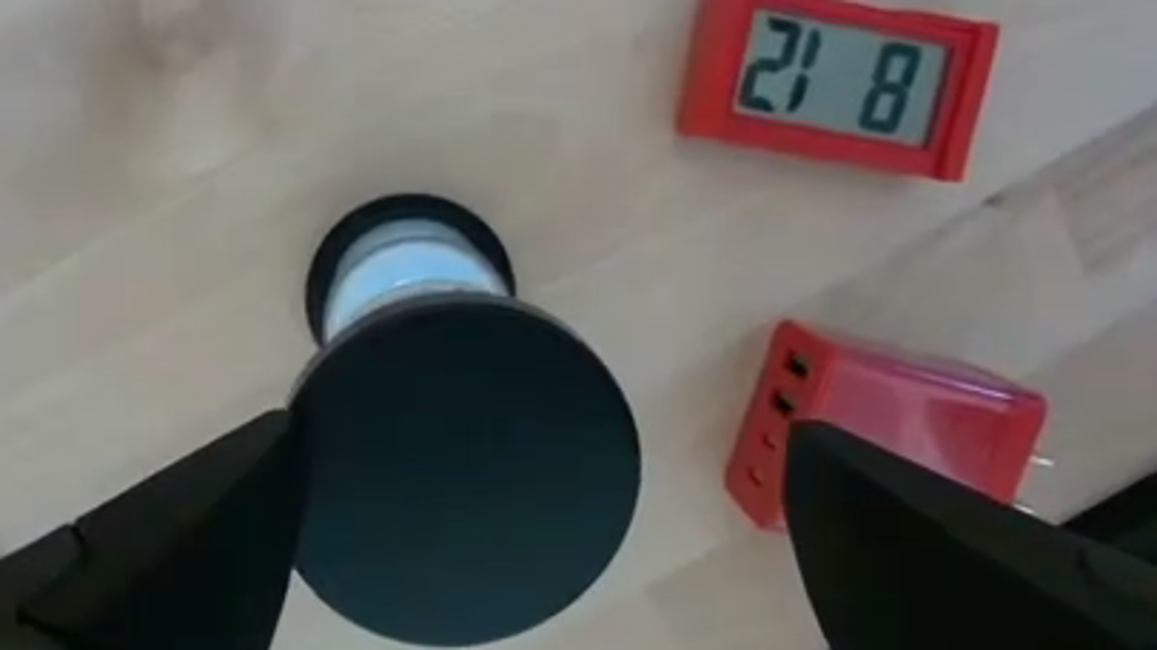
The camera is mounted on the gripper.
Q1. Of the two, the red clock and the black cylinder, which one is farther back?
A1. the red clock

Q2. I'd like to know the width of the red clock.
A2. about 0.033 metres

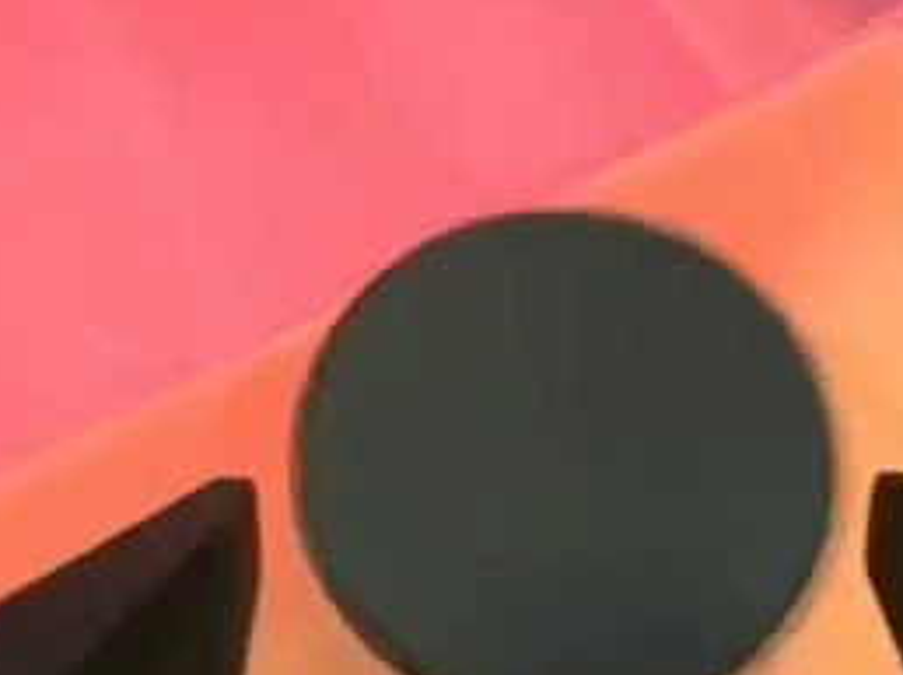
Q3. I'd like to know the width of the black cylinder.
A3. about 0.045 metres

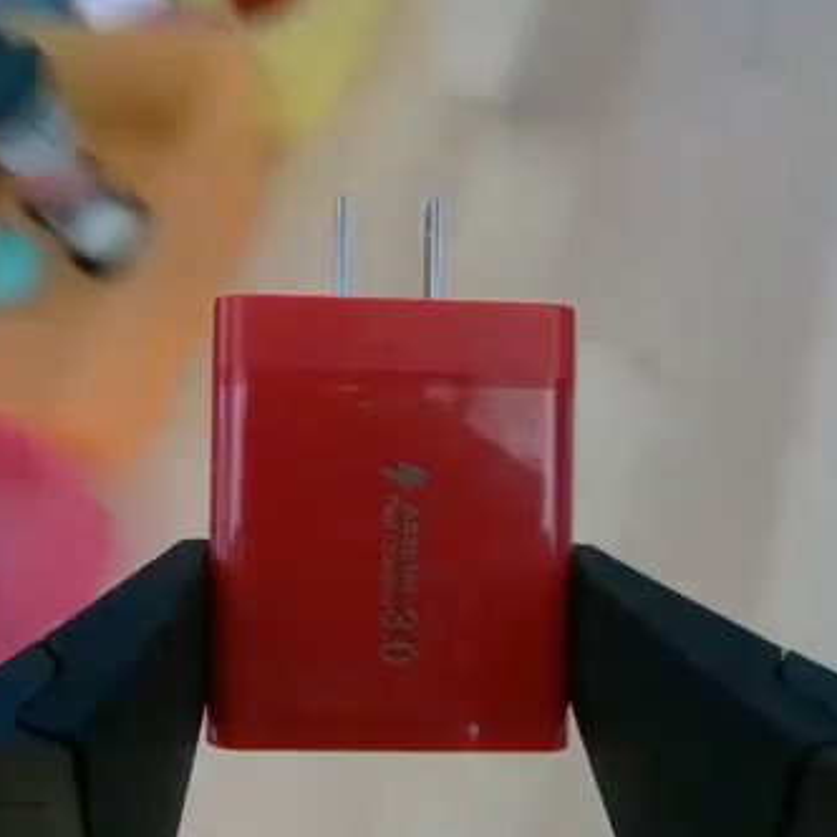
Q4. I'd like to know the width of the red wall charger.
A4. about 0.043 metres

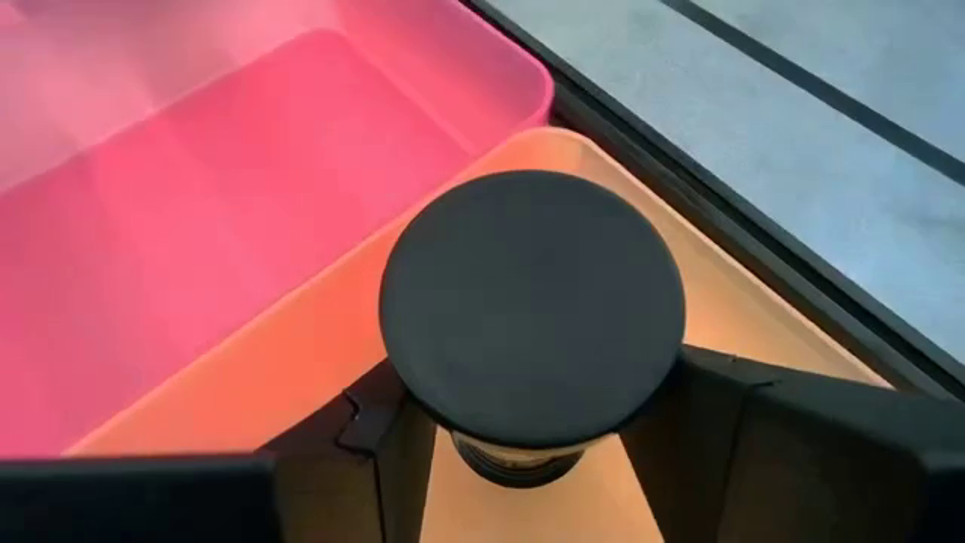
Q5. I'd like to know the width of the black round cylinder.
A5. about 0.046 metres

